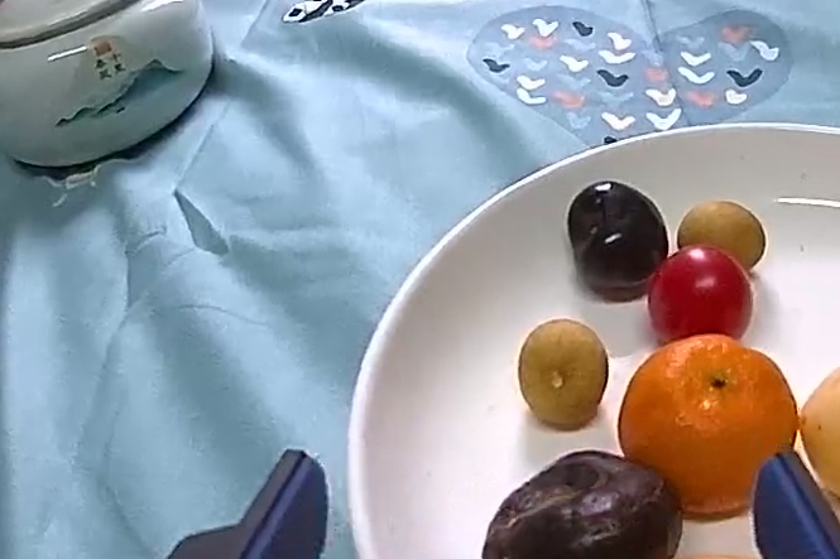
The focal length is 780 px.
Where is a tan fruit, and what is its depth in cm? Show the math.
Position in the image: (561, 366)
Edges: (563, 319), (563, 428)
Size in the image = 428 - 319 = 109 px
Real size: about 2.9 cm
Depth = focal length * real size / size in the image = 780 * 2.9 / 109 = 20.8 cm
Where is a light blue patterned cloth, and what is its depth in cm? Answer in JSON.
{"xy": [70, 372], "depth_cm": 23.3}
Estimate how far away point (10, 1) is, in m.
0.321
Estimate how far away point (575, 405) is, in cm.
20.2
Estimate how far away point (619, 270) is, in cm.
24.0
